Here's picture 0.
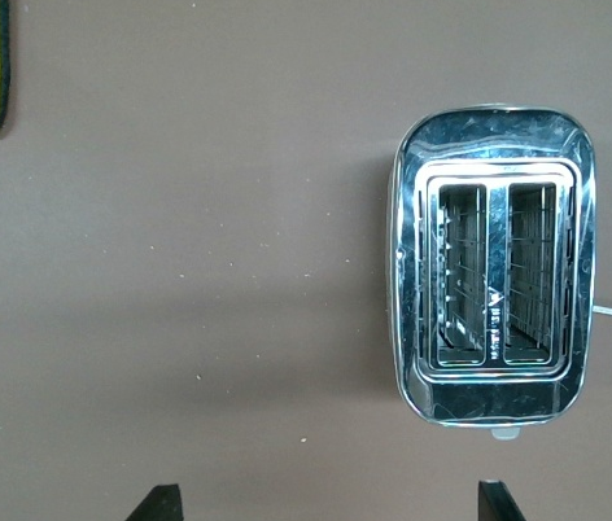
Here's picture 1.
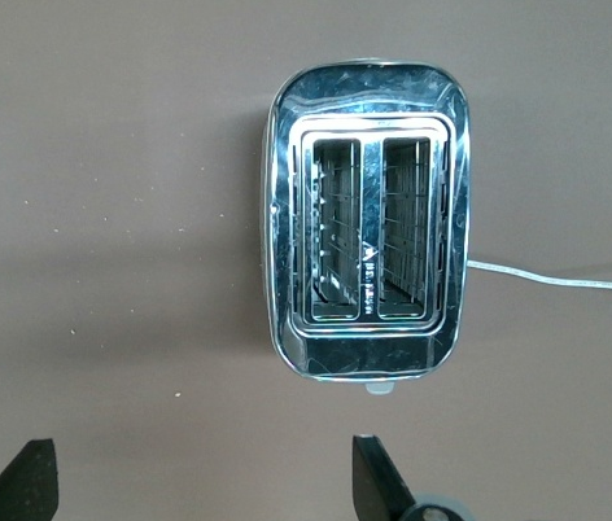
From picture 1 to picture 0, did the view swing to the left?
yes
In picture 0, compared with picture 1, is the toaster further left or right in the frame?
right
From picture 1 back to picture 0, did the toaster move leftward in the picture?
no
